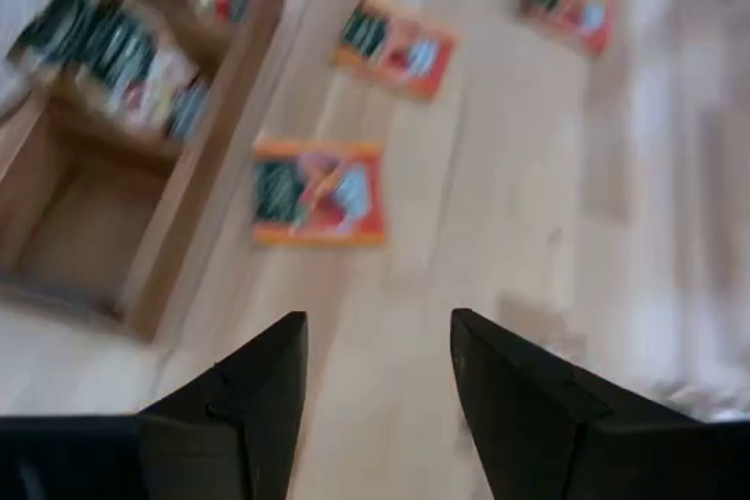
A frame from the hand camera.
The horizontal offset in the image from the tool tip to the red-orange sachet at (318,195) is 24mm to the left.
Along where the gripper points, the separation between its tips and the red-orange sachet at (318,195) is 156mm.
